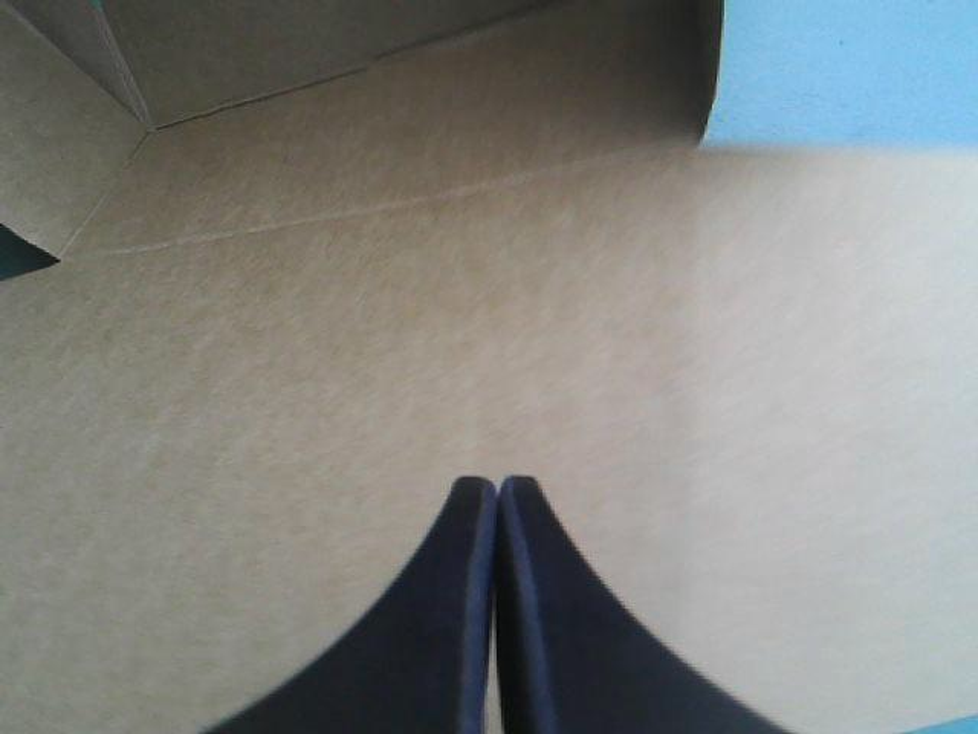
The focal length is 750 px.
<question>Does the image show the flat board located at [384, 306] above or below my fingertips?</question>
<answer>above</answer>
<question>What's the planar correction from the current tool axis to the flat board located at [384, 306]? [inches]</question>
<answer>left 1.9 in, down 1.3 in</answer>
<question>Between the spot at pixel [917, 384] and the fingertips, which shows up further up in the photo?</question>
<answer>the spot at pixel [917, 384]</answer>
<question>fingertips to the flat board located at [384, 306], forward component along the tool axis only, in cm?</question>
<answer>21.1 cm</answer>
